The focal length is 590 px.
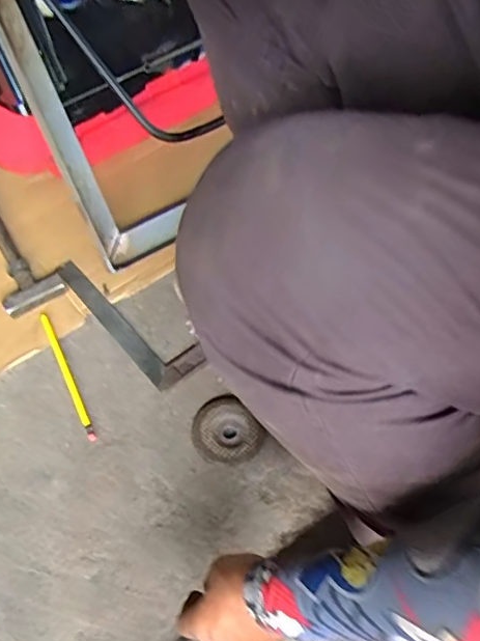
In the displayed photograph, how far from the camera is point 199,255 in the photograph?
0.27 metres

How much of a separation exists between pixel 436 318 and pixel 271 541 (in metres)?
0.42

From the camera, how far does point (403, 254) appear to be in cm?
24.8

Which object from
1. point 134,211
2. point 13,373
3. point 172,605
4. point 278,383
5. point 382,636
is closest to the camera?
point 278,383

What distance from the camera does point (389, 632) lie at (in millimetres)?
306

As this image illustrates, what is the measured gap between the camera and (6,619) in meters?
0.55

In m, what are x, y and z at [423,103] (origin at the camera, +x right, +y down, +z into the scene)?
(0.117, -0.137, 0.423)

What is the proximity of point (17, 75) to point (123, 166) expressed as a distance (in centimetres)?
22.5

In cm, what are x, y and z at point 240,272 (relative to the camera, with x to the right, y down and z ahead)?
(-0.1, -1.9, 25.6)

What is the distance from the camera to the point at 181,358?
0.72 meters

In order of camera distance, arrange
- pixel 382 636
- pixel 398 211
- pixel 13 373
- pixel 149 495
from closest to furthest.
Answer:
pixel 398 211
pixel 382 636
pixel 149 495
pixel 13 373

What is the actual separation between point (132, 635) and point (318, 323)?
44.5 centimetres

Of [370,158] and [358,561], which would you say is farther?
[358,561]

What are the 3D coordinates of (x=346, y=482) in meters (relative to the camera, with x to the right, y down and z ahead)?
(0.061, 0.094, 0.336)

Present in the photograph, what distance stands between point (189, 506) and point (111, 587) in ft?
0.39

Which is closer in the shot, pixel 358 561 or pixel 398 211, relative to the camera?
pixel 398 211

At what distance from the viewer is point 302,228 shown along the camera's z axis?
9.67 inches

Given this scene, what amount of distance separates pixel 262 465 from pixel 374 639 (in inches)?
12.76

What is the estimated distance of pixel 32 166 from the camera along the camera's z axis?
2.910 feet

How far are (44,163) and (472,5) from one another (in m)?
0.66

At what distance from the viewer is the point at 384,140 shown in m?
0.26

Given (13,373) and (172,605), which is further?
(13,373)

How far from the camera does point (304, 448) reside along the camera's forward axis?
1.064 feet
